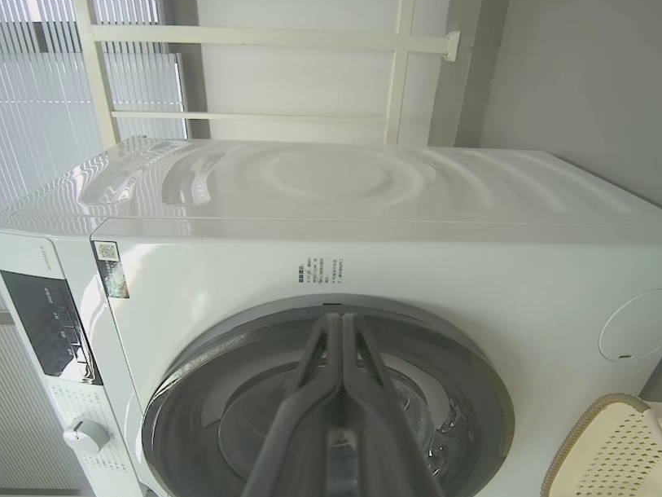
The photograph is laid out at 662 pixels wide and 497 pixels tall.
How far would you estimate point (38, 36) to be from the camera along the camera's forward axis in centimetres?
125.4

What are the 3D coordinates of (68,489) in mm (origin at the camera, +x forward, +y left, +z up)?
(1992, 1435, -1306)

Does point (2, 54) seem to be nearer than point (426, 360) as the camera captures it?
No

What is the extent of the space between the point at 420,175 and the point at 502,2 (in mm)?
728

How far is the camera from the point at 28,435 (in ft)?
6.088

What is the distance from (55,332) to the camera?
45.1 cm

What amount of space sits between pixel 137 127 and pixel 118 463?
3.513 ft

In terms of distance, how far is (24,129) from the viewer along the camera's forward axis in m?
1.351

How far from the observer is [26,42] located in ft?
4.133

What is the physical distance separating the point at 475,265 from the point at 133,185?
17.42 inches

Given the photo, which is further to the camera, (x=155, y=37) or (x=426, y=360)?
(x=155, y=37)

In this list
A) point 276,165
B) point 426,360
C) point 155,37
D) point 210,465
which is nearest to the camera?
point 426,360

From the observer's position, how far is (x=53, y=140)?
4.492ft

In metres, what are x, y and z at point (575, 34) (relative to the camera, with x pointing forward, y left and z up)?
(0.787, -0.463, 0.405)

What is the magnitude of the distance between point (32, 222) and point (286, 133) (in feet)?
3.168

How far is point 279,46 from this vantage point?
4.030 feet

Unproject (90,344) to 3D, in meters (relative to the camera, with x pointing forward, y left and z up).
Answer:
(0.449, 0.280, -0.111)

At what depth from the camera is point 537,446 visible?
0.534m

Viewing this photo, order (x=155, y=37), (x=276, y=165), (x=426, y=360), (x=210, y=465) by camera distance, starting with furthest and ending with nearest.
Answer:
(x=155, y=37), (x=276, y=165), (x=210, y=465), (x=426, y=360)

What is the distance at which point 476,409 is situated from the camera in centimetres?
45.2

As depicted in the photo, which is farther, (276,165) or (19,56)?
(19,56)

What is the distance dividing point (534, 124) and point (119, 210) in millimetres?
859

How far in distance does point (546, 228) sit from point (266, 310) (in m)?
0.330
